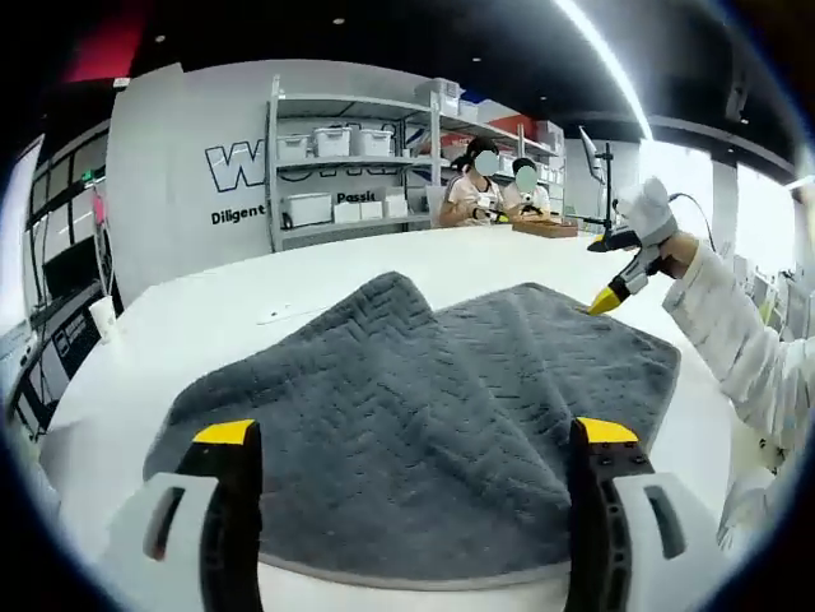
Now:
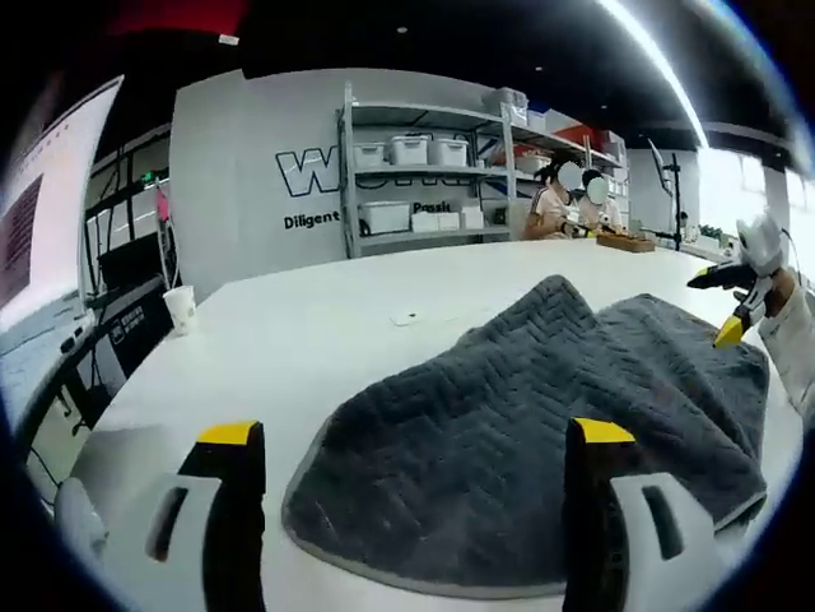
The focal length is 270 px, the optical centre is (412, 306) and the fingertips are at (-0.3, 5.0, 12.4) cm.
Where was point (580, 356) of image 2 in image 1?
[391, 355]
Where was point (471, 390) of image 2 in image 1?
[271, 385]
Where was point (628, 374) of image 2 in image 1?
[436, 376]
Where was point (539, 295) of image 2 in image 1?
[364, 294]
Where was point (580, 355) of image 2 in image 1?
[391, 354]
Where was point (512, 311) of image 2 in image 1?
[334, 310]
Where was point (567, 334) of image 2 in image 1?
[389, 332]
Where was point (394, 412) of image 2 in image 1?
[210, 400]
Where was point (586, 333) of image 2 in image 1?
[413, 330]
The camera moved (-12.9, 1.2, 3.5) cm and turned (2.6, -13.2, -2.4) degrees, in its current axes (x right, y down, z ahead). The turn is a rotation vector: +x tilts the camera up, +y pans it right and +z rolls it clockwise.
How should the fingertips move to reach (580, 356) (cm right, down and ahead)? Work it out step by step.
Match in image 1: (391, 355)
Lens distortion: too large to triangulate
Estimated depth ~ 22.8 cm
Right of the camera ~ 16.7 cm
Down from the camera ~ 5.0 cm
From the fingertips = (right, down, depth) - fingertips = (16.7, 5.0, 22.8) - (-0.3, 5.0, 12.4) = (17.0, 0.0, 10.4) cm
Would the fingertips close on that exact spot? no
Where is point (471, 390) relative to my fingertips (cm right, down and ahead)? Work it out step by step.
Match in image 1: (271, 385)
Lens distortion: too large to triangulate
Estimated depth ~ 20.7 cm
Right of the camera ~ 4.8 cm
Down from the camera ~ 6.8 cm
From the fingertips = (right, down, depth) - fingertips = (4.8, 6.8, 20.7) - (-0.3, 5.0, 12.4) = (5.1, 1.8, 8.3) cm
Would the fingertips close on that exact spot? no
